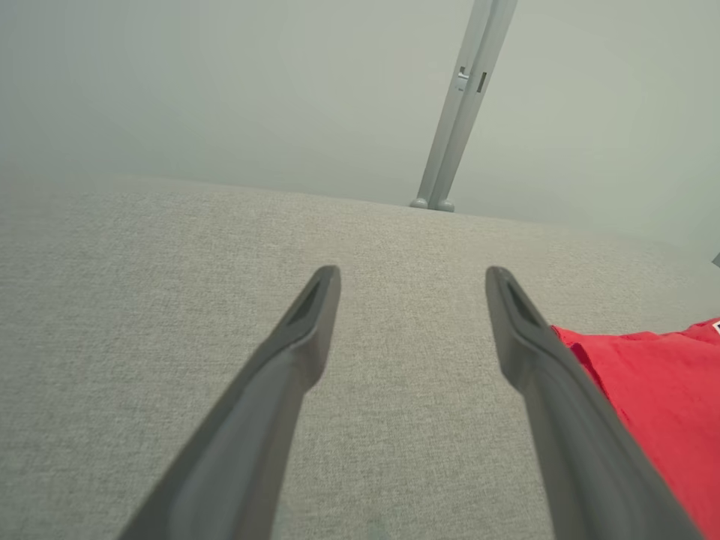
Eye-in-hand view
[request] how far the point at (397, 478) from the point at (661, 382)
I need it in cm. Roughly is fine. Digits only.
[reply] 21
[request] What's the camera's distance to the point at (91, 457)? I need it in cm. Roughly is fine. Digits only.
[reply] 17
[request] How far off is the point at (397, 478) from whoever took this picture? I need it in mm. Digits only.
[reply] 184
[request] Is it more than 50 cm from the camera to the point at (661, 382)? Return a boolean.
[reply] false
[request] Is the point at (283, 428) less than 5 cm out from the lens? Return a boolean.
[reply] false
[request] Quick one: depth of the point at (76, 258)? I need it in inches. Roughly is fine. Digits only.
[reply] 10
